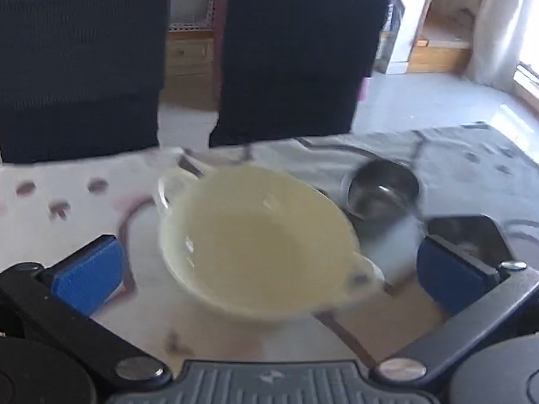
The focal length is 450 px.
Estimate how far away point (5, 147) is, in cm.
83.6
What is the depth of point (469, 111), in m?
2.358
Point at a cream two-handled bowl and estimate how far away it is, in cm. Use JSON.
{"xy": [259, 245], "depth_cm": 43.3}
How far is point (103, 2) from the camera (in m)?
0.760
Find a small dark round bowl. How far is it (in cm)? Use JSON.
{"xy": [382, 191], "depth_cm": 52.7}
